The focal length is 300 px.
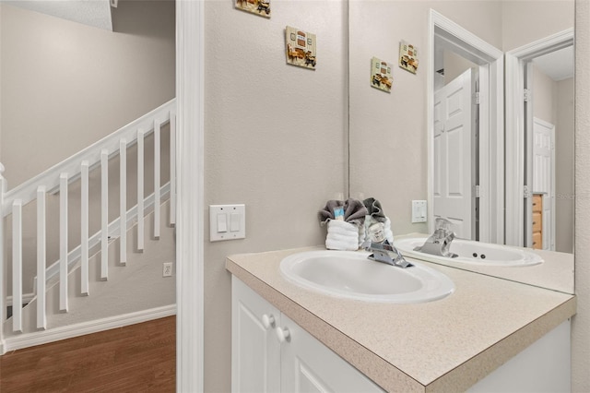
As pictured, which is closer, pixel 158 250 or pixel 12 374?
pixel 12 374

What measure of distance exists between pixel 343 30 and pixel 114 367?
2.13m

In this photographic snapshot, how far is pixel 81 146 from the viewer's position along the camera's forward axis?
2.77 metres

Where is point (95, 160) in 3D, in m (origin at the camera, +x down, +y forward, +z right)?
(-0.26, 2.15, -1.45)

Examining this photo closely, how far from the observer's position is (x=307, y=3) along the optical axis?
1146mm

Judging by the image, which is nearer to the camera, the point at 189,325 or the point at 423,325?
the point at 423,325

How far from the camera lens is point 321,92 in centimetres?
118

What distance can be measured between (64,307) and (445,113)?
8.23 ft

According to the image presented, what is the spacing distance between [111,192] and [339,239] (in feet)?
8.22

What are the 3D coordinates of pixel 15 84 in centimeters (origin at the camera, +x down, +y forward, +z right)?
(-95, 252, -238)

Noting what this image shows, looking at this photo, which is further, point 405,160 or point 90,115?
point 90,115

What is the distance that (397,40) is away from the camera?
1.11m

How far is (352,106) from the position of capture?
124 centimetres

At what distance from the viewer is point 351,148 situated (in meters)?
1.24

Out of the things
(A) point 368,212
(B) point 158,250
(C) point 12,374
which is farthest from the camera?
(B) point 158,250

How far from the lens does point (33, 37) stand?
2.58 m

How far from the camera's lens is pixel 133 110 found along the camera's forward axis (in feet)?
9.70

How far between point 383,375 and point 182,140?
833 millimetres

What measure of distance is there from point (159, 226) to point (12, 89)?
177 centimetres

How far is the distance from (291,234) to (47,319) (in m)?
1.98

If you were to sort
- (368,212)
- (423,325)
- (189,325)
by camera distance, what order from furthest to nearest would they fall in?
(368,212) → (189,325) → (423,325)

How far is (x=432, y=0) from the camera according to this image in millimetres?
965

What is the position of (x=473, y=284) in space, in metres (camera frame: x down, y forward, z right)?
(0.20, 0.69, 0.41)
